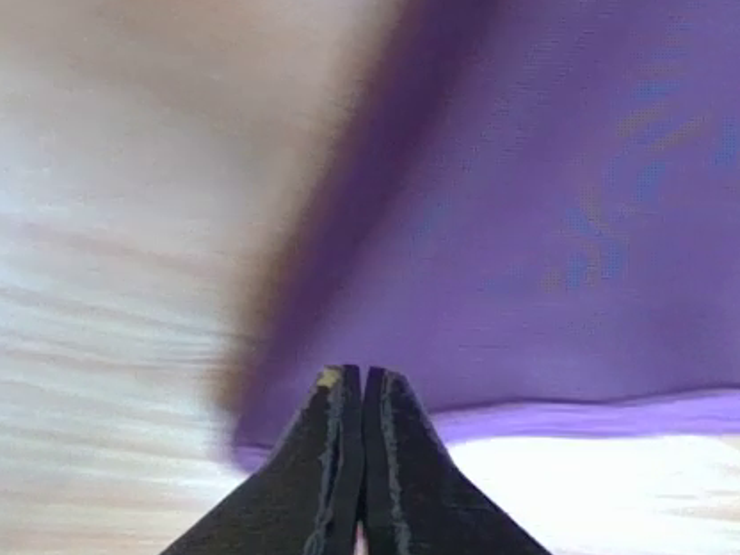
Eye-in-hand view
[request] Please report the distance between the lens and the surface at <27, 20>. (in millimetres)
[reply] 132 millimetres.
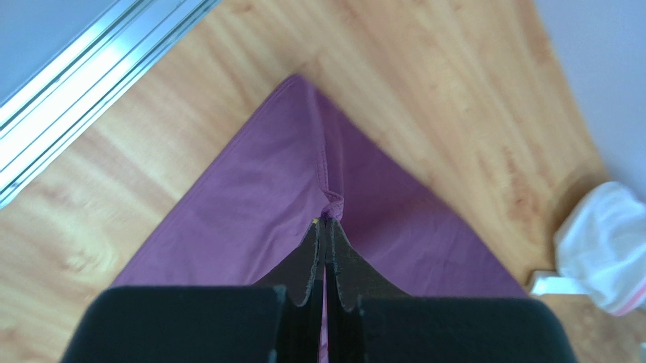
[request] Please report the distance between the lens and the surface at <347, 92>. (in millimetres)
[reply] 334 millimetres.
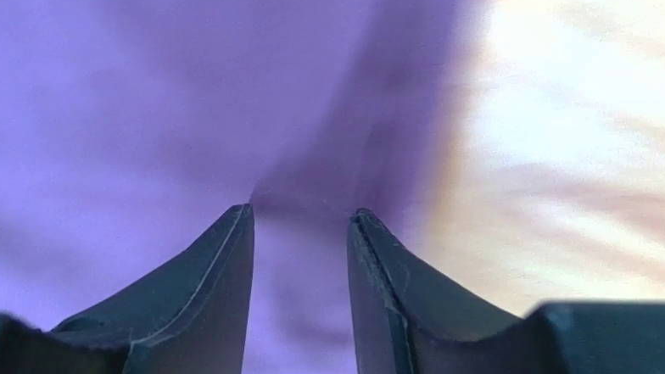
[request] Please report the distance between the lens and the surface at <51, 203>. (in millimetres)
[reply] 171 millimetres.
